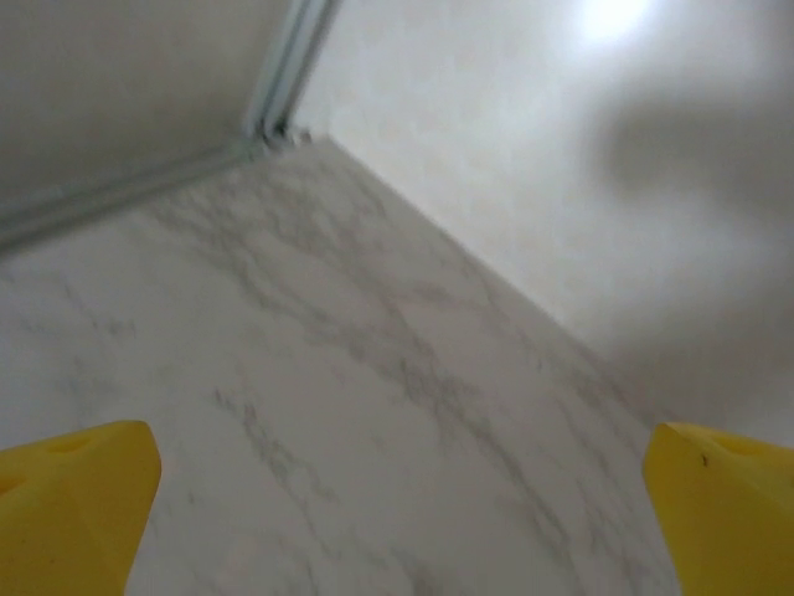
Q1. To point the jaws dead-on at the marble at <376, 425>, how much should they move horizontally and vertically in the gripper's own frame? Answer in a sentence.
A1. It's 0.7 inches to the left and 6.7 inches down in the gripper's frame.

